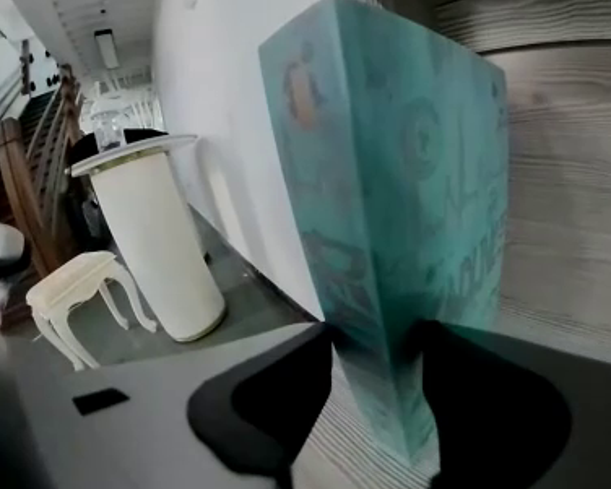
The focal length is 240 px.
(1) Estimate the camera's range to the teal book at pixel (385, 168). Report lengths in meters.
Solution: 0.063 m.
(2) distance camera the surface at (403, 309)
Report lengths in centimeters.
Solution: 8.3 cm.
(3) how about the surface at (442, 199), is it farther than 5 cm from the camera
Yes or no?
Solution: Yes.
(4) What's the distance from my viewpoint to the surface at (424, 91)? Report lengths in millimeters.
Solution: 64 mm.
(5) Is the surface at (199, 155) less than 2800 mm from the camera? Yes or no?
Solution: Yes.
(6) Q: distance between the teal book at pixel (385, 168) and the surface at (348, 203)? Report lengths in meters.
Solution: 0.015 m.
